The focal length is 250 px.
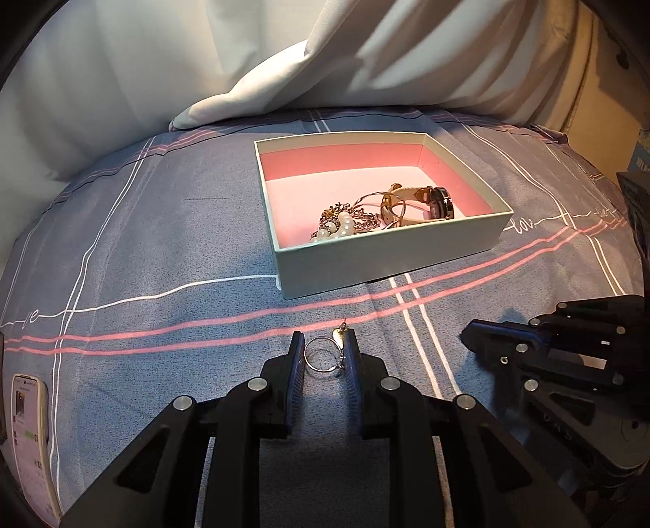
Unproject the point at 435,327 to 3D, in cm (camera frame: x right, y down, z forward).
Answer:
(7.4, 3.6, 15.5)

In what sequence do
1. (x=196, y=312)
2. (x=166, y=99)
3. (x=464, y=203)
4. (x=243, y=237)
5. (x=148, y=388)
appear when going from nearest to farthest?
(x=148, y=388), (x=196, y=312), (x=243, y=237), (x=464, y=203), (x=166, y=99)

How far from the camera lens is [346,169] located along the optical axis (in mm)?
261

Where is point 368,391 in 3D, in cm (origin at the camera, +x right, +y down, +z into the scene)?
(1.5, 4.0, 7.8)

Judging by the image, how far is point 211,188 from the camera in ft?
0.779

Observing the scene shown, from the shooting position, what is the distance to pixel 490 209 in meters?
0.192

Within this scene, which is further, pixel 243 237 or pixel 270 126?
pixel 270 126

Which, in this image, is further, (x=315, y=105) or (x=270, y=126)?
(x=315, y=105)

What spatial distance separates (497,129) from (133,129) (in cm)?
76.4

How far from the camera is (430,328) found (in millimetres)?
155

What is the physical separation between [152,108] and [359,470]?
0.546m

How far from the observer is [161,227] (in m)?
0.205

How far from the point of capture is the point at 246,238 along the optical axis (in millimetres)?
193

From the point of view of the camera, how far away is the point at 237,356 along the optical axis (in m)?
0.136

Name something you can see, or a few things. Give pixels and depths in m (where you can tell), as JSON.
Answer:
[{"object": "pearl strand", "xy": [337, 228]}, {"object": "thin silver ring", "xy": [321, 360]}, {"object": "small gold earring", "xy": [338, 334]}, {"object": "phone", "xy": [31, 427]}, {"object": "chain", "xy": [366, 219]}, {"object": "open pale box", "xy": [390, 252], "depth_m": 0.155}]

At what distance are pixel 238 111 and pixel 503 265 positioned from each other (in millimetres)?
393

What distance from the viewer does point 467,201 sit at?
219mm

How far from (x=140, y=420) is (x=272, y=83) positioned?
36.0 cm
